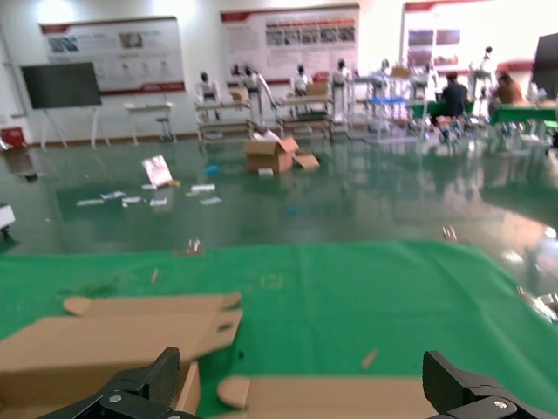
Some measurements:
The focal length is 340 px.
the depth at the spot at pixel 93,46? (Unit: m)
5.93
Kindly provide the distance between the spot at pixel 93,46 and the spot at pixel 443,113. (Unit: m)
6.20
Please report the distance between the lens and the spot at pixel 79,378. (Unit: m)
0.40
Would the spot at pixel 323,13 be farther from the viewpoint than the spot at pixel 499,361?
yes
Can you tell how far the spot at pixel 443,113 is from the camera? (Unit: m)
5.84
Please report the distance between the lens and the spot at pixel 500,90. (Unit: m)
5.18
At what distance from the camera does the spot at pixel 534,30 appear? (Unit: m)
5.97
